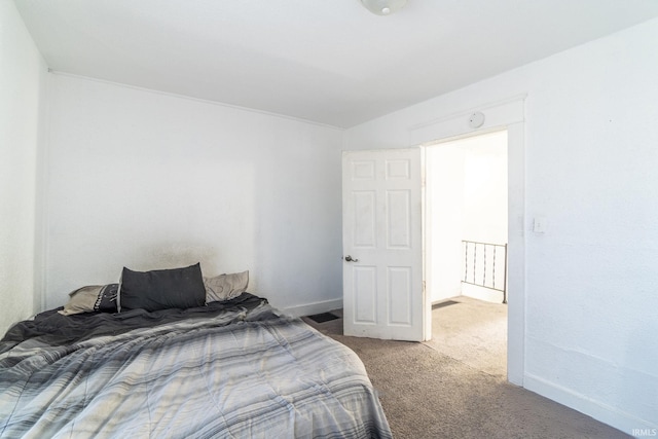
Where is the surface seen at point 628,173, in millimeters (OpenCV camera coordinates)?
(1846, -285, 1789)

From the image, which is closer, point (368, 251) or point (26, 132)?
point (26, 132)

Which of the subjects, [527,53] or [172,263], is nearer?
[527,53]

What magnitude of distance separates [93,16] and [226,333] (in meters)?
2.07

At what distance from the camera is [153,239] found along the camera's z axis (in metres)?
2.82

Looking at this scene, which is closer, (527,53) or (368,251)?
(527,53)

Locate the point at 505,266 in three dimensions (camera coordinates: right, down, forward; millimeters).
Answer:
(2697, 723, 4441)

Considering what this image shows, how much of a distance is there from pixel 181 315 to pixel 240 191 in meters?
1.57

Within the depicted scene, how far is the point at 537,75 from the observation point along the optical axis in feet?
7.14

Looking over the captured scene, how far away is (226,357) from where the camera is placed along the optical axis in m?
1.48

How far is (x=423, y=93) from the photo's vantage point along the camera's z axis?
2803 mm

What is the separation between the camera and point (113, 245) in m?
2.65

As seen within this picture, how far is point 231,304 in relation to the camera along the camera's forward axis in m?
2.43

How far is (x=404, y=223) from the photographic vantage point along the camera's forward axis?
10.2ft

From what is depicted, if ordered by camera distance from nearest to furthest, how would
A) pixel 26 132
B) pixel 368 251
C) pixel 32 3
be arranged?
pixel 32 3 → pixel 26 132 → pixel 368 251

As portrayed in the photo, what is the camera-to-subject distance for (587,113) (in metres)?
1.95

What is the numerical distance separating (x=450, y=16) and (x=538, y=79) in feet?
3.23

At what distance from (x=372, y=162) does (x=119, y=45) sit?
234cm

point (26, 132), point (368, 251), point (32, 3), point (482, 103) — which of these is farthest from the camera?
point (368, 251)

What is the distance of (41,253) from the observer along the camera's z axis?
92.3 inches

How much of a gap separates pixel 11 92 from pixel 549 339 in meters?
3.85

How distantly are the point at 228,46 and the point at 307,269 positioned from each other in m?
2.63

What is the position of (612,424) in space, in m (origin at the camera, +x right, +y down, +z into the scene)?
(1.78, 1.28, 1.82)
